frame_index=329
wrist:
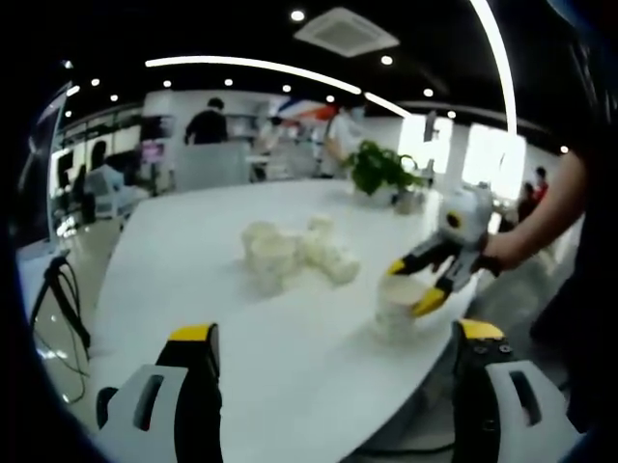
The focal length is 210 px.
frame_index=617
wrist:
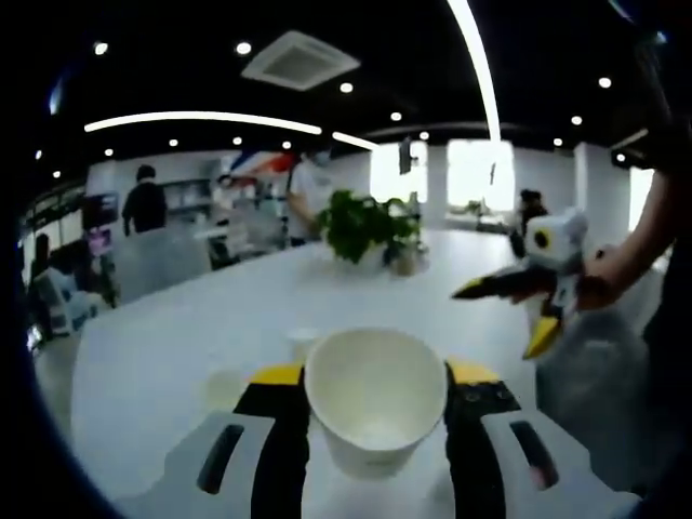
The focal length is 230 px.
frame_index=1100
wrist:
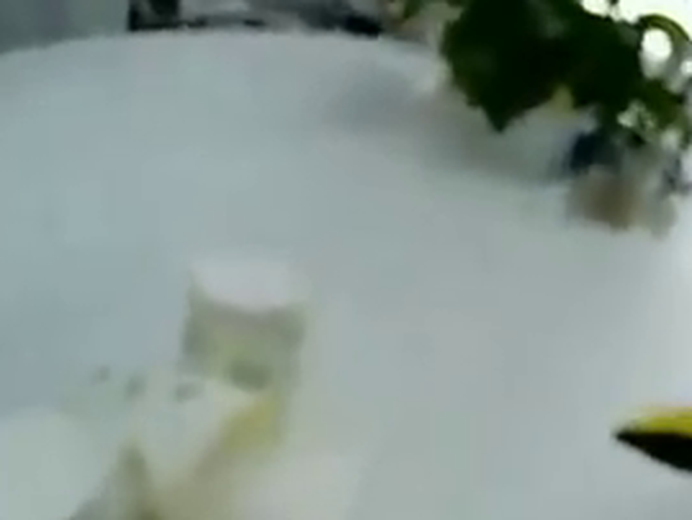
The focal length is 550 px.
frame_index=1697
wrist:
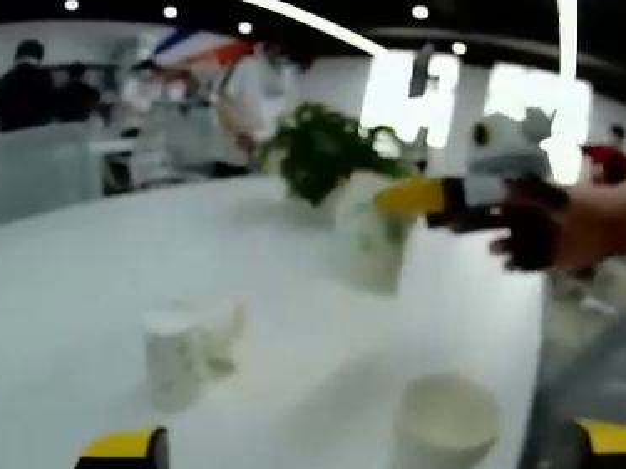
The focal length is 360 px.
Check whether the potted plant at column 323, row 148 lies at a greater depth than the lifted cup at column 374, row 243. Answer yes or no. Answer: yes
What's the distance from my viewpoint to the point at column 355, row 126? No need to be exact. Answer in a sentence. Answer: It's about 0.87 m away.
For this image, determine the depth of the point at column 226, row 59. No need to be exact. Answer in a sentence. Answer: Its depth is about 5.15 m.
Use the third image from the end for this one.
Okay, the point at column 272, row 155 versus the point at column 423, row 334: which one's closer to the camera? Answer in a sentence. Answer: The point at column 423, row 334 is in front.
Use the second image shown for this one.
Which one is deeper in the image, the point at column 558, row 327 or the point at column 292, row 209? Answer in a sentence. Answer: It would be the point at column 292, row 209.
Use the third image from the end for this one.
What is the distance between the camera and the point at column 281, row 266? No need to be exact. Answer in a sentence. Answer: That's 0.97 m.
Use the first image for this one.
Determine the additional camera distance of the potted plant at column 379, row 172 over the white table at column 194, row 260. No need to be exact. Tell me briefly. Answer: Approximately 0.46 m.
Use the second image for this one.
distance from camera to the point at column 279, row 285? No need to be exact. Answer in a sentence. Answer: It's roughly 0.75 m from the lens.
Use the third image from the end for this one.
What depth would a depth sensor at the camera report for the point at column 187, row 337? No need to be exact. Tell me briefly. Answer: Somewhere near 0.41 m.
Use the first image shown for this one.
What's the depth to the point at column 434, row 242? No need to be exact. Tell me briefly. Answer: 0.29 m or so.
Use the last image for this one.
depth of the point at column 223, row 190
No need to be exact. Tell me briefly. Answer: 1.21 m.
